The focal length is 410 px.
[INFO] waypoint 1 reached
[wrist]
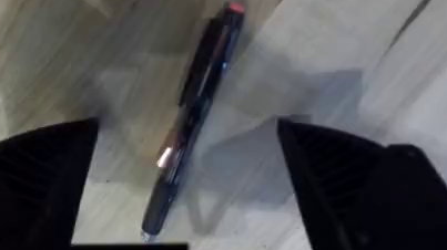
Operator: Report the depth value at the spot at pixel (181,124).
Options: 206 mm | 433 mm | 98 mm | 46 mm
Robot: 206 mm
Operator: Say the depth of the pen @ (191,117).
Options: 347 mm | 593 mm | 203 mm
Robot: 203 mm
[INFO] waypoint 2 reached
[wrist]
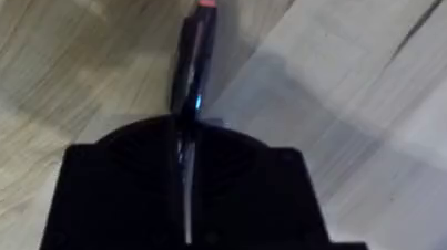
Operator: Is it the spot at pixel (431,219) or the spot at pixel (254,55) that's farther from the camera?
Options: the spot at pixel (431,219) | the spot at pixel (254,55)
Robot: the spot at pixel (431,219)
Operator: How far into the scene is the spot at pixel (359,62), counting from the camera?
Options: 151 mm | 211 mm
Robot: 211 mm
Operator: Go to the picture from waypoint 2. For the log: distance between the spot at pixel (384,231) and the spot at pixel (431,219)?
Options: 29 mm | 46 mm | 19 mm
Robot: 29 mm
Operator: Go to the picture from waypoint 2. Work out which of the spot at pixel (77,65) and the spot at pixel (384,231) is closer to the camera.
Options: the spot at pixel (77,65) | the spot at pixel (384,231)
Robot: the spot at pixel (77,65)
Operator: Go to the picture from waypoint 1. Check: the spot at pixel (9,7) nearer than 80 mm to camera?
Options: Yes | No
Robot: No
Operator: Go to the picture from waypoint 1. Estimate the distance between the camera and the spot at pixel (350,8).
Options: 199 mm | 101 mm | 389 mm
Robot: 199 mm
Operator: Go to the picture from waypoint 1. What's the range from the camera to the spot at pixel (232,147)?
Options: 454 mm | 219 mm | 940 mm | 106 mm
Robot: 219 mm
